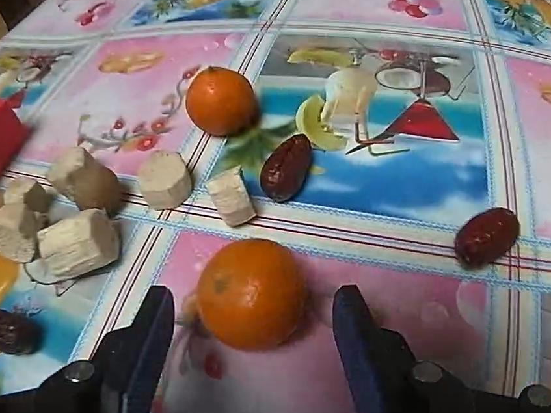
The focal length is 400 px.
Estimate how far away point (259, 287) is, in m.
0.111
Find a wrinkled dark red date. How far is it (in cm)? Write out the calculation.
Pixel: (282, 176)
Opposite edges: (271, 155), (305, 179)
Span in pixels = √((305 - 271)² + (179 - 155)²) = 42 px
Real span ≈ 1.7 cm
Distance from the camera = focal length × real span / span in pixels = 400 × 1.7 / 42 = 16.2 cm
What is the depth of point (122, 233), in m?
0.170
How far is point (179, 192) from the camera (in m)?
0.170
